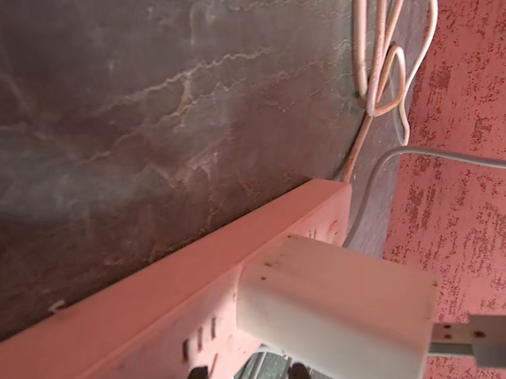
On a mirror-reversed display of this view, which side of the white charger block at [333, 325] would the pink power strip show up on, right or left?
right
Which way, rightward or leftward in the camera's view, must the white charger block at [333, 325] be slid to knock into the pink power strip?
leftward
